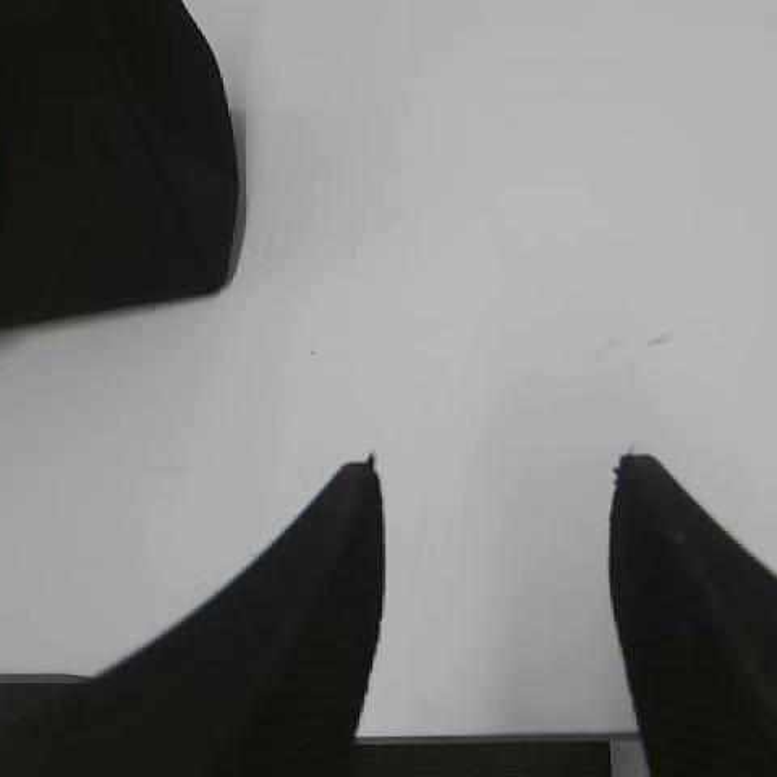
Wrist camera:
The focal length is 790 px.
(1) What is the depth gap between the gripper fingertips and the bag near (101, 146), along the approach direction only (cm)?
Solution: About 24.7 cm.
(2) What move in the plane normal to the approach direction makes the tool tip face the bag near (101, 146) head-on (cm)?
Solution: Left by 16.2 cm, then up by 1.6 cm.
